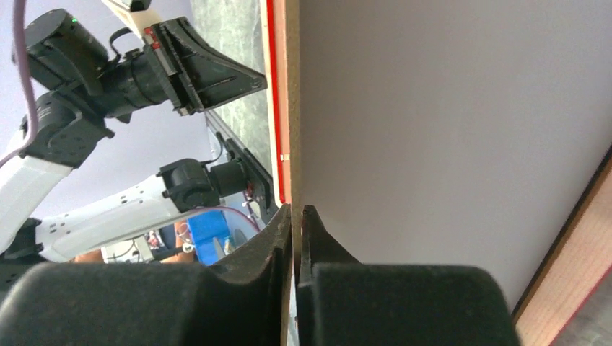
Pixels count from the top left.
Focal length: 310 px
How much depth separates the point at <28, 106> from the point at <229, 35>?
That's about 17.3cm.
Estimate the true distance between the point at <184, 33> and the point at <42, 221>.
38.4cm
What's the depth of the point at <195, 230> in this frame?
101.0cm from the camera.
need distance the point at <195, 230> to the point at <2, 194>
65.7cm or so.
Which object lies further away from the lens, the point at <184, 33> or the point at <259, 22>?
The point at <259, 22> is further.
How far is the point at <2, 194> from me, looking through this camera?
The point at <2, 194> sits about 37.3cm away.
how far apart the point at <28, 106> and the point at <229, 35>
That's roughly 28.2cm.
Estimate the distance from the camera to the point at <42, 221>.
Somewhere near 47.6cm.
